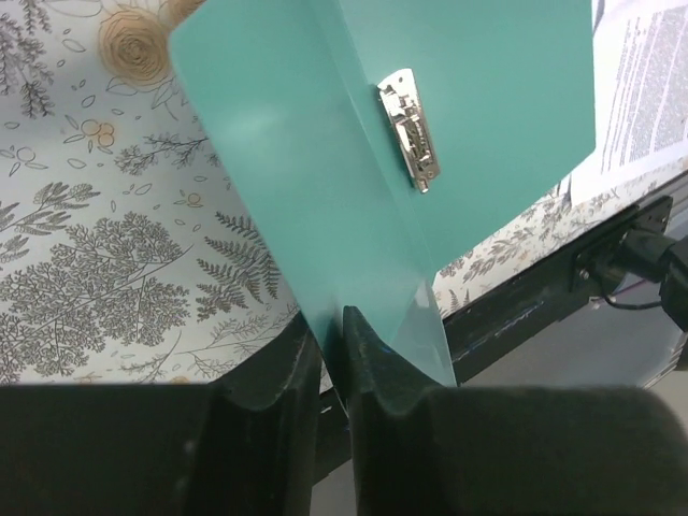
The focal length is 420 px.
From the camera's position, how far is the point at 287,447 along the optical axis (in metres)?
0.06

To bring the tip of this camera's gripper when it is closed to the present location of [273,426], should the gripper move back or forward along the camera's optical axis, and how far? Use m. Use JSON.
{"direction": "back", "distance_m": 0.100}

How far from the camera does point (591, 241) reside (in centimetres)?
55.1

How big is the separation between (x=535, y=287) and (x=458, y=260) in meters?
0.16

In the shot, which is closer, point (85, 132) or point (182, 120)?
point (85, 132)

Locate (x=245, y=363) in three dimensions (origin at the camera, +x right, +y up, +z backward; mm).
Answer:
(-19, -22, -91)

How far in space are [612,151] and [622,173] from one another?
0.05 metres

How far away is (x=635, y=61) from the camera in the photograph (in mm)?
436

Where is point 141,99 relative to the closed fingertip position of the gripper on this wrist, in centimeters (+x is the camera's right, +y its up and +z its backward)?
(-11.3, 11.3, -9.6)

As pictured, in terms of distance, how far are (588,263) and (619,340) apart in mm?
274

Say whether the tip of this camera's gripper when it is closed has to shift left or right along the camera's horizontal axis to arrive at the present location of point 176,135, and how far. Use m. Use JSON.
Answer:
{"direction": "left", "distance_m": 0.098}

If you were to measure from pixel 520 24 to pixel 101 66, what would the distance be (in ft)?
1.05

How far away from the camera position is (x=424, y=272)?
1.371 ft

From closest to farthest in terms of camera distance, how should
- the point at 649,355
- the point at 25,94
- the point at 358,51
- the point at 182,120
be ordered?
the point at 25,94 → the point at 182,120 → the point at 358,51 → the point at 649,355

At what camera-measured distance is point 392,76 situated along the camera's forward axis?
31.2cm

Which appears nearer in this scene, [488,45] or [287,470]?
[287,470]

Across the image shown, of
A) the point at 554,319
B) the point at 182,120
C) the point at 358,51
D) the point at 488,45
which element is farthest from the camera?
the point at 554,319

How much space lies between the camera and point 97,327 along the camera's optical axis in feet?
0.96

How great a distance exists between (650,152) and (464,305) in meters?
0.31

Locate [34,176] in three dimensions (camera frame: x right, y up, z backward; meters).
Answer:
(-0.171, 0.048, -0.237)

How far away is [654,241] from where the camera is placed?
0.53 metres

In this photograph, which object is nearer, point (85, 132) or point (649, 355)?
point (85, 132)

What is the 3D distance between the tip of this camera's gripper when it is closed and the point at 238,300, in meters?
0.20

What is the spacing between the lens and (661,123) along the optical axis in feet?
1.67

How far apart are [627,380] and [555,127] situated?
2.240 ft

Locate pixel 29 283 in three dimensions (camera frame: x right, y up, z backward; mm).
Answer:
(-191, -13, -259)

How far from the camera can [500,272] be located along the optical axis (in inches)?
19.16
